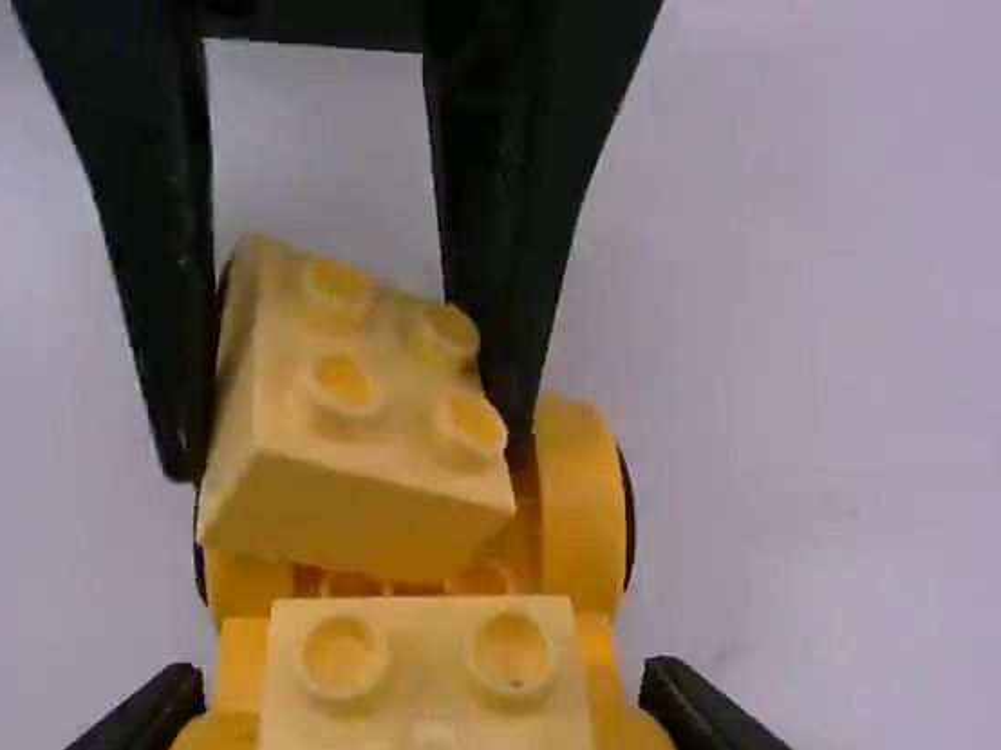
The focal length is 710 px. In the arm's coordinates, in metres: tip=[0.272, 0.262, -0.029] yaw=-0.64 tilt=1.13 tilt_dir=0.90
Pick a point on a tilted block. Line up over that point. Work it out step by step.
Tilted block: pixel (347, 407)
Spot straight below the gripper: (430, 701)
Gap right in the image ≈ -0.011 m
Gap up in the image ≈ 0.019 m
Image right, in the arm's axes = (cos(yaw), sin(yaw)) = (cos(-0.64), sin(-0.64)) = (0.802, -0.597)
Image up, in the arm's axes = (-sin(yaw), cos(yaw)) = (0.597, 0.802)
Move = gap right × image right + gap up × image up = -0.011 × (0.802, -0.597) + 0.019 × (0.597, 0.802) = (0.003, 0.022) m
Goal = tip + move = (0.272, 0.262) + (0.003, 0.022) = (0.275, 0.284) m
Distance to move = √(0.003² + 0.022²) = 0.022 m
Lined up already (within 0.02 m)? 0.022 ≥ 0.02, so no
